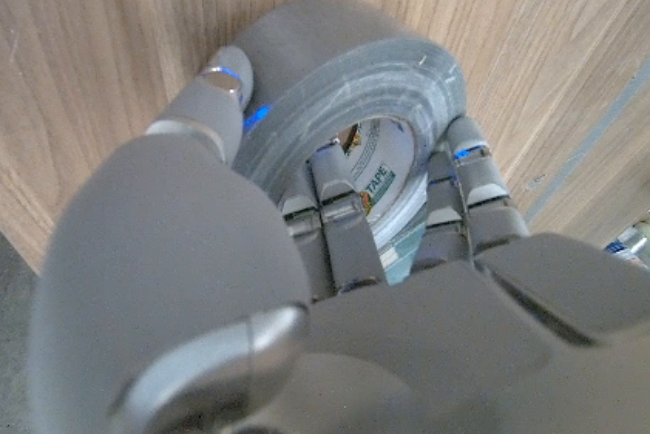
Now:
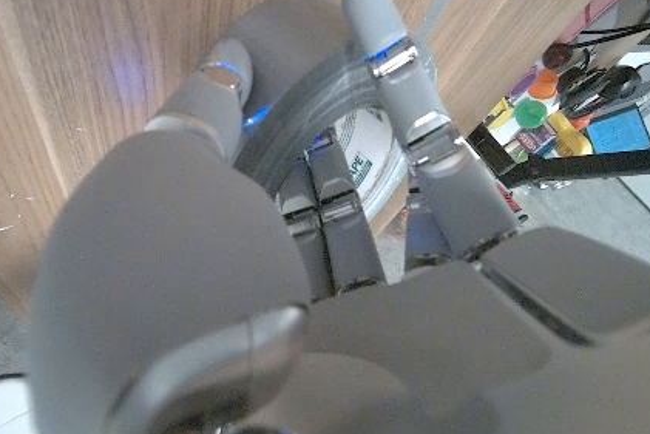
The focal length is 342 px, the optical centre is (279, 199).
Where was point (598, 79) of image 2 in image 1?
out of view
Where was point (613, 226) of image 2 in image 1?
out of view
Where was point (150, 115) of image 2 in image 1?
hidden
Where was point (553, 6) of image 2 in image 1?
out of view
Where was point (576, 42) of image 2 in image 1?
out of view
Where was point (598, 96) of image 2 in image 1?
out of view
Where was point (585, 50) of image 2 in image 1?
out of view
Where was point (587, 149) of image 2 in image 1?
out of view
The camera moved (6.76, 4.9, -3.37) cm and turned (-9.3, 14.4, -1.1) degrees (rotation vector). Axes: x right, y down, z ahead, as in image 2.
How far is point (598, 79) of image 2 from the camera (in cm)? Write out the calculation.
Same point in image 1: out of view, so can't triangulate
Depth ≈ 95.5 cm
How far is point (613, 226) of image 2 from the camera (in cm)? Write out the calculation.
Same point in image 1: out of view, so can't triangulate
Depth ≈ 159.5 cm
